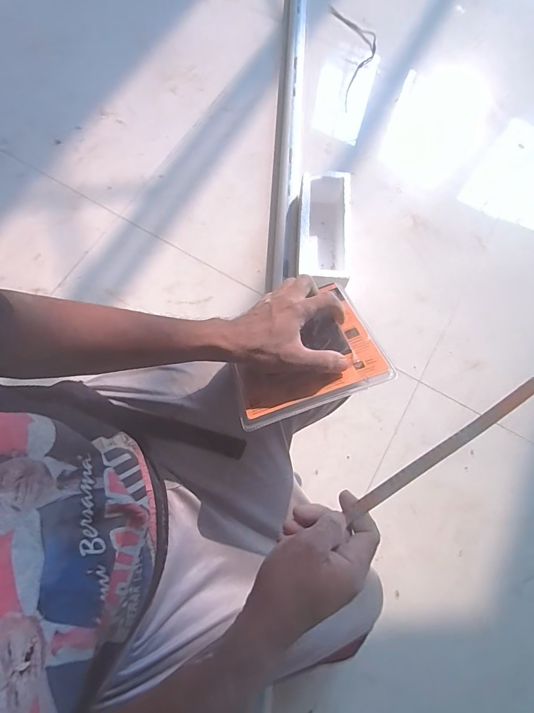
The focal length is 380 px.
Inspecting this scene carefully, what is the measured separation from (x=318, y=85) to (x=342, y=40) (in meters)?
0.249

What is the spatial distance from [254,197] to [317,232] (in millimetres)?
187

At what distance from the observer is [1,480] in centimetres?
23.2

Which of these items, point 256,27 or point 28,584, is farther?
point 256,27

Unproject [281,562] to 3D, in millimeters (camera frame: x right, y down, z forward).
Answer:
(11, 160, 297)

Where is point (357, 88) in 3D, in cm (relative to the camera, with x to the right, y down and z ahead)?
(26.4, -77.8, 111.6)

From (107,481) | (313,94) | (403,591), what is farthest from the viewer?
(313,94)

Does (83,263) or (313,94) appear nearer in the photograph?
(83,263)

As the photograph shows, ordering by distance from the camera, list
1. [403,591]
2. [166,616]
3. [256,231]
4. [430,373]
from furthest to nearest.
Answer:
[256,231] → [430,373] → [403,591] → [166,616]

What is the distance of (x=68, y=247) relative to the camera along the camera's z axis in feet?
2.973

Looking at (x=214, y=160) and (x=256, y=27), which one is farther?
(x=256, y=27)

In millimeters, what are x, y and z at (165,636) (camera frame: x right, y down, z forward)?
(-111, 306, 421)

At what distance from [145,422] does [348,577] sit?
287 mm

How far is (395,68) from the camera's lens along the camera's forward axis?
3.782ft

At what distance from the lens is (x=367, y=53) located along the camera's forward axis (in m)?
1.140

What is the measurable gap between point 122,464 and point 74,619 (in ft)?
0.401

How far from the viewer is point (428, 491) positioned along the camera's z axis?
0.791 m

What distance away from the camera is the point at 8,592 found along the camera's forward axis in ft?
0.732

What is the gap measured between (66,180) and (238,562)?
97.9 cm

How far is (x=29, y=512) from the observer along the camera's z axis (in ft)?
0.834

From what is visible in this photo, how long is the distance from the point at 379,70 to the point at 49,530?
4.567 ft

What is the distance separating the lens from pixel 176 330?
1.279 feet

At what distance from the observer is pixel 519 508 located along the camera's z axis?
2.503ft
